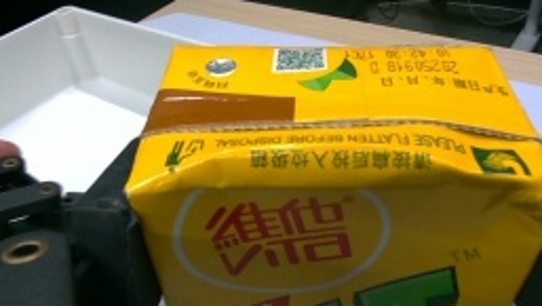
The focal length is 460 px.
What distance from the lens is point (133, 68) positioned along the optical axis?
17.46 inches

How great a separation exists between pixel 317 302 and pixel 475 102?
0.145 feet

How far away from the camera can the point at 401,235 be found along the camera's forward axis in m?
0.071

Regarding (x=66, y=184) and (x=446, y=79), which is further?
(x=66, y=184)

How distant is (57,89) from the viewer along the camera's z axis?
48.0cm

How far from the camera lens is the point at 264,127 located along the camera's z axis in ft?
0.230

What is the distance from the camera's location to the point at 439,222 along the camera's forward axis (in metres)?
0.069

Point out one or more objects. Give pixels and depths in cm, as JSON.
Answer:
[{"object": "yellow drink carton", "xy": [334, 224], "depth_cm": 7.0}]

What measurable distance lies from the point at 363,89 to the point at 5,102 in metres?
0.454

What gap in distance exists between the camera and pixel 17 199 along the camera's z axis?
6.12 inches

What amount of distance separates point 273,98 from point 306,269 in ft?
0.094

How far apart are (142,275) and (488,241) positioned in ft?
0.179

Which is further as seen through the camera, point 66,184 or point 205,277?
point 66,184

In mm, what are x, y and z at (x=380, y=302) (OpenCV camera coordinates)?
(19, 26, 80)

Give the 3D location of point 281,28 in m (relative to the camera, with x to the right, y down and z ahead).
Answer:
(0.013, -0.151, 0.549)

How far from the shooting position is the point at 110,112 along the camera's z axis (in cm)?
45.5

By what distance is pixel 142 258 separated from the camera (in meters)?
0.074

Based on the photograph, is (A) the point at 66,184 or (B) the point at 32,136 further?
(B) the point at 32,136
